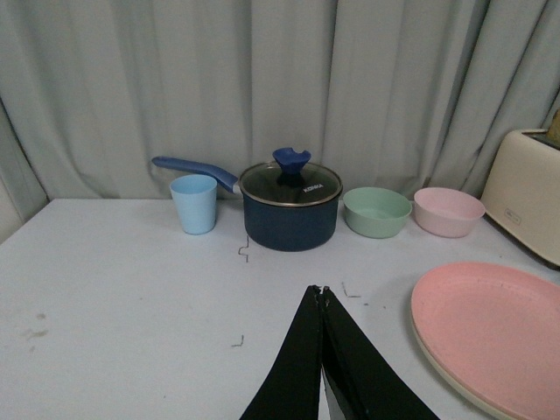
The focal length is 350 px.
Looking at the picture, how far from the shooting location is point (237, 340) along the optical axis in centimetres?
41.0

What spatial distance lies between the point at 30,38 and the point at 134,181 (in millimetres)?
265

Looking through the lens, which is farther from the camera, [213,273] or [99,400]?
[213,273]

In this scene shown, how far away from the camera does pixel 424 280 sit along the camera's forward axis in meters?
0.448

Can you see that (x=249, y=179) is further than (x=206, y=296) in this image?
Yes

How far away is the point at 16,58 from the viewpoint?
1.707 ft

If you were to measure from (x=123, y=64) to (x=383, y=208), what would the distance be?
50.2cm

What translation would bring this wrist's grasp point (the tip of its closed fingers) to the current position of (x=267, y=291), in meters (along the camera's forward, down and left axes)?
(0.382, 0.085, 0.026)

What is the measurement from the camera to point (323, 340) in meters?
0.079

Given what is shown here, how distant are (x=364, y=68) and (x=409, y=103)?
4.37 inches

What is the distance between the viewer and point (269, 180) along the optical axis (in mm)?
574

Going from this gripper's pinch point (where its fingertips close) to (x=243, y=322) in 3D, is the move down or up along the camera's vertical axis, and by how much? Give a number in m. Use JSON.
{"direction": "down", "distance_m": 0.112}

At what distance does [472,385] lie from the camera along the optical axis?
1.053 ft

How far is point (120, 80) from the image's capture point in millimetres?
542

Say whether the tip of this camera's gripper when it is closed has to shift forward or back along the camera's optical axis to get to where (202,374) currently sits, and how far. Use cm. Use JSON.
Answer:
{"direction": "forward", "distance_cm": 27.0}

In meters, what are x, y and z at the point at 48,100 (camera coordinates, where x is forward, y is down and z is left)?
(0.561, -0.187, 0.375)

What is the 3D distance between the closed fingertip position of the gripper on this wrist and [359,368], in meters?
0.035

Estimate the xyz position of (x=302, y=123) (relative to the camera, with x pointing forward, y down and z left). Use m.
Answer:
(0.601, -0.157, -0.039)

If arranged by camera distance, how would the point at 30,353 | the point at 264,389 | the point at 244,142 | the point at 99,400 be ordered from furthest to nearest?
the point at 244,142 → the point at 30,353 → the point at 99,400 → the point at 264,389

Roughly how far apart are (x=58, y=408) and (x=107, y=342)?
0.079 metres

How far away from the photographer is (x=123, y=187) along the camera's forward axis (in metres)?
0.672

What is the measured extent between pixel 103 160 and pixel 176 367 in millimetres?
426

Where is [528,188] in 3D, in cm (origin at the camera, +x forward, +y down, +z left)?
(55.9, -4.3, -40.3)

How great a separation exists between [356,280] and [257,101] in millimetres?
323

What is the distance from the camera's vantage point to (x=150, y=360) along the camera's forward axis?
38.6cm

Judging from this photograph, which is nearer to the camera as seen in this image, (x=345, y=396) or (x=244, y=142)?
(x=345, y=396)

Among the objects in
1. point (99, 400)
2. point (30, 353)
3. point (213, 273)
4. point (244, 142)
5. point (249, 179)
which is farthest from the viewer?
point (244, 142)
